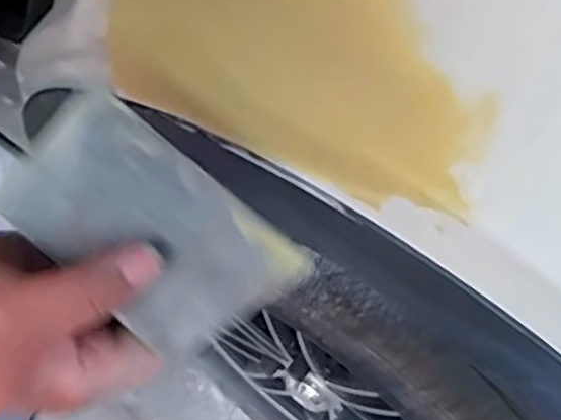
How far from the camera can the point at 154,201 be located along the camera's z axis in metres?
0.33

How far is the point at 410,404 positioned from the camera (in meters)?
0.58

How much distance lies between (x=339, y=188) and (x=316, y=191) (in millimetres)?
18

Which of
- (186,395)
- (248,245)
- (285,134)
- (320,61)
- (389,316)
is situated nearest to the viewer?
(248,245)

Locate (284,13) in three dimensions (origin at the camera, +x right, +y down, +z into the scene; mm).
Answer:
(2, -93, 353)

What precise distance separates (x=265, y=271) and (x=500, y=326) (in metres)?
0.15

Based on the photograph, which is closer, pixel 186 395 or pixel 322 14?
pixel 322 14

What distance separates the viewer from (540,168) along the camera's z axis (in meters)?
0.33

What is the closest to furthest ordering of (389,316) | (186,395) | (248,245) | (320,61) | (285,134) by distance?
1. (248,245)
2. (320,61)
3. (285,134)
4. (389,316)
5. (186,395)

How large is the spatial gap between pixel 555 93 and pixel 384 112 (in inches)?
3.05

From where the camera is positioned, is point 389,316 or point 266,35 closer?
point 266,35

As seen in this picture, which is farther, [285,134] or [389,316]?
[389,316]

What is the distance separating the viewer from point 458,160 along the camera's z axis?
34.2 cm

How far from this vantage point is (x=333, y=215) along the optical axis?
412mm

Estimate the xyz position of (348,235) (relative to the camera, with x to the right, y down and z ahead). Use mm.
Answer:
(39, 14, 415)

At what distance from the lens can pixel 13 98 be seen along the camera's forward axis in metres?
0.84

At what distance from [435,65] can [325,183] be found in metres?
0.10

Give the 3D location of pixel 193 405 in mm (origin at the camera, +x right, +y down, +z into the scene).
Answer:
(-125, 282, 1047)

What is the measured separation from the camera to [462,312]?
40.6 centimetres

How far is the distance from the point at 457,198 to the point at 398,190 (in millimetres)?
31

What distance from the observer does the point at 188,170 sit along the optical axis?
33.1 centimetres

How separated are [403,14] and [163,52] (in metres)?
0.15

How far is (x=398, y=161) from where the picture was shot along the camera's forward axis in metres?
0.36
